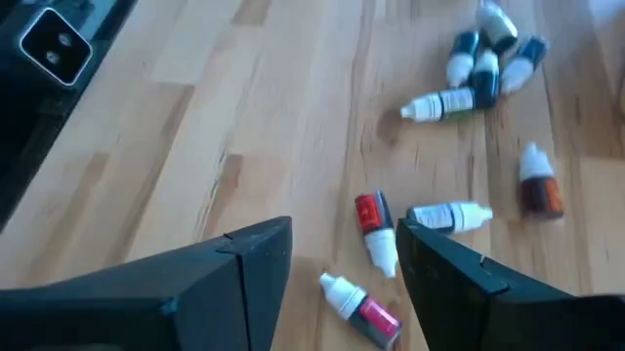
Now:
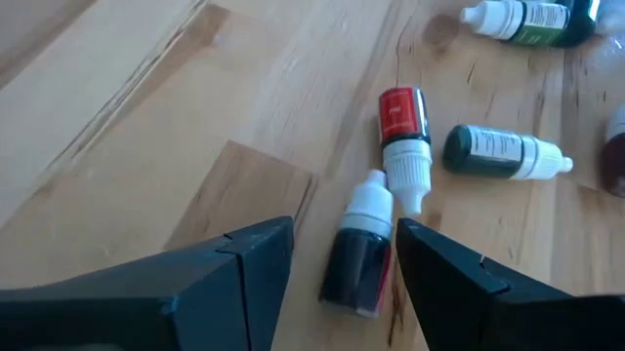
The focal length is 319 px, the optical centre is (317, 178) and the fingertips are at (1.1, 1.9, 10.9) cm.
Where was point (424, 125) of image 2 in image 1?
[385, 217]
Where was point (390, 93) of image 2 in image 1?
[360, 198]
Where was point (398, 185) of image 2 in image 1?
[378, 262]
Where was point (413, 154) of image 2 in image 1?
[383, 241]
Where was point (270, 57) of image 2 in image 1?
[278, 183]
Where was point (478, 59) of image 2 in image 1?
[420, 140]
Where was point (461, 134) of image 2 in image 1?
[411, 215]
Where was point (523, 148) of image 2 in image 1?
[453, 215]
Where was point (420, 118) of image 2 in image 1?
[382, 214]
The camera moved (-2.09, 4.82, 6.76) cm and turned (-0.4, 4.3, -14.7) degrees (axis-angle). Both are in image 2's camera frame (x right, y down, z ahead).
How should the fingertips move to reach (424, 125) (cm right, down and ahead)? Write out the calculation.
Same point in image 1: (385, 217)
Lens distortion: small
Corrected for the turn = (385, 217) rotated by (0.4, -4.3, 14.7) degrees = (349, 227)
Disparity in y = 227 - 125 = 102 px
Pixels from centre = 227 - 178 = 49 px
Depth = (focal length * move down - pixels from centre * move ahead) / disparity = (319 * 4.82 - 49 * 6.76) / 102 = (1537.58 - 331.24) / 102 = 1206.34 / 102 = 11.8 cm
Right of the camera = (x - centre x) * depth / focal length = (424 - 317) * 11.8 / 319 = 4.0 cm
Down from the camera = (y - centre y) * depth / focal length = (125 - 178) * 11.8 / 319 = -2.0 cm
Offset = (right, down, depth) - fingertips = (4.0, -2.0, 11.8) - (1.1, 1.9, 10.9) = (2.9, -3.9, 0.9) cm
Between the fingers? no
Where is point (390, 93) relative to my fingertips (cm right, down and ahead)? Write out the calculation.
Same point in image 1: (360, 198)
Lens distortion: small
Corrected for the turn = (360, 198) rotated by (0.4, -4.3, 14.7) degrees = (330, 203)
Disparity in y = 203 - 93 = 110 px
Pixels from centre = 203 - 178 = 25 px
Depth = (focal length * move down - pixels from centre * move ahead) / disparity = (319 * 4.82 - 25 * 6.76) / 110 = (1537.58 - 169) / 110 = 1368.58 / 110 = 12.4 cm
Right of the camera = (x - centre x) * depth / focal length = (390 - 317) * 12.4 / 319 = 2.8 cm
Down from the camera = (y - centre y) * depth / focal length = (93 - 178) * 12.4 / 319 = -3.3 cm
Offset = (right, down, depth) - fingertips = (2.8, -3.3, 12.4) - (1.1, 1.9, 10.9) = (1.7, -5.2, 1.5) cm
Between the fingers? no
